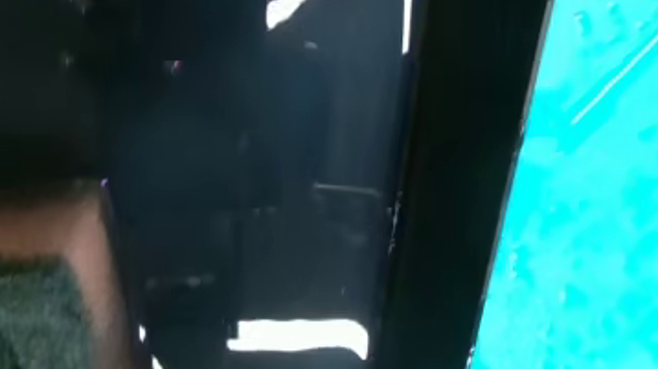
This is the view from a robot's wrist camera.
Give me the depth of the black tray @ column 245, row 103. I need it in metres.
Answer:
0.129 meters.
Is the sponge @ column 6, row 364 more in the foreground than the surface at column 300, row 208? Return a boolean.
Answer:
True
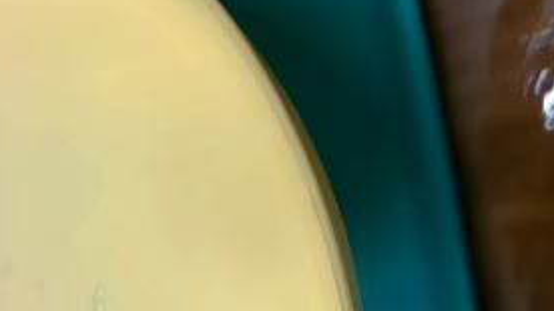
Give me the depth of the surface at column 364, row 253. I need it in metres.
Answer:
0.178 meters.
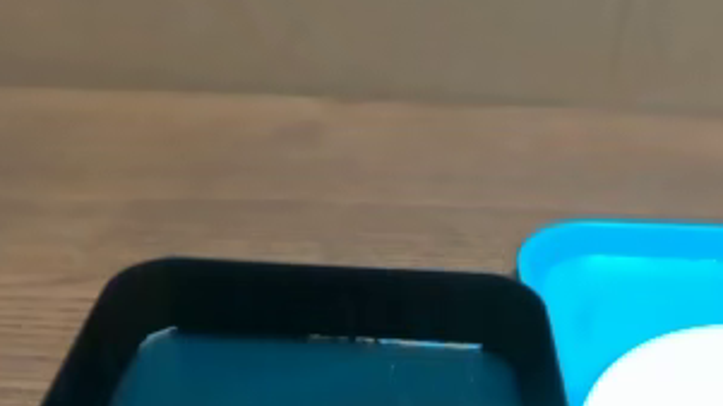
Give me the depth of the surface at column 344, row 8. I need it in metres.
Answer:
0.591 meters.
